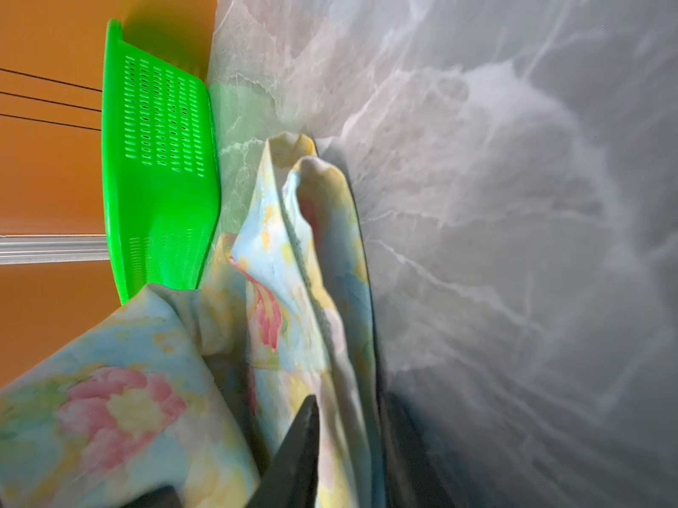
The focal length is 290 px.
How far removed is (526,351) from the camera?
0.061 meters

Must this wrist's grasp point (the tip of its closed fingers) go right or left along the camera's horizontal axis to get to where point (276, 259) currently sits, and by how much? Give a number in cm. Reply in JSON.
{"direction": "left", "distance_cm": 2.7}

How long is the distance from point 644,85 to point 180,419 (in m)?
0.176

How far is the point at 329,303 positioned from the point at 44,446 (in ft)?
0.400

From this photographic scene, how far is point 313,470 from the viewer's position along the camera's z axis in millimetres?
85

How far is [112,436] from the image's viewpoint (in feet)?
0.399

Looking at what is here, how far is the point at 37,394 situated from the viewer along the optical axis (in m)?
0.125

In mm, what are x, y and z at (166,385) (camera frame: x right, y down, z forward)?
(-81, 58, 139)

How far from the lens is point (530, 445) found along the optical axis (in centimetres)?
6.1

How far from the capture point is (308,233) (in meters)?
0.101

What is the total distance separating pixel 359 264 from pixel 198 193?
26.0 centimetres

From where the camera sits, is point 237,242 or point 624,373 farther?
point 237,242

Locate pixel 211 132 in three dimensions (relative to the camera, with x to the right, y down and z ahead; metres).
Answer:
(-0.151, -0.136, 0.343)

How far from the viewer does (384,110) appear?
95 millimetres

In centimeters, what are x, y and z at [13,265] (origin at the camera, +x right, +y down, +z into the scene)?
(-66.6, 2.1, 61.3)

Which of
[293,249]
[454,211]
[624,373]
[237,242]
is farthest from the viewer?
[237,242]

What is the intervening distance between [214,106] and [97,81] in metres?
0.195

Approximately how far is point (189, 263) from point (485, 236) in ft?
1.336

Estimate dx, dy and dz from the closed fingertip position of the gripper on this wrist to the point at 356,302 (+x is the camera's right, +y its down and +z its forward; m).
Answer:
(0.004, -0.031, 0.008)

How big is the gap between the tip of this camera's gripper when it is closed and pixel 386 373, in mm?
17

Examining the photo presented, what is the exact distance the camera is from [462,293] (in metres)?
0.073

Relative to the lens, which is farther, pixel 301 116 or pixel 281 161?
pixel 301 116

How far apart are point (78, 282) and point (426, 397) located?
827mm

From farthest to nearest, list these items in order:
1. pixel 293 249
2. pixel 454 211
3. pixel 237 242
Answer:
pixel 237 242 → pixel 293 249 → pixel 454 211

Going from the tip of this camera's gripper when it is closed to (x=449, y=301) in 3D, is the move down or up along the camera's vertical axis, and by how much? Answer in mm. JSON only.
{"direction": "up", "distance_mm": 36}

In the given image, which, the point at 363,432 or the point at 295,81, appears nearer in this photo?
the point at 363,432

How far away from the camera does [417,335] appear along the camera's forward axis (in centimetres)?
8.7
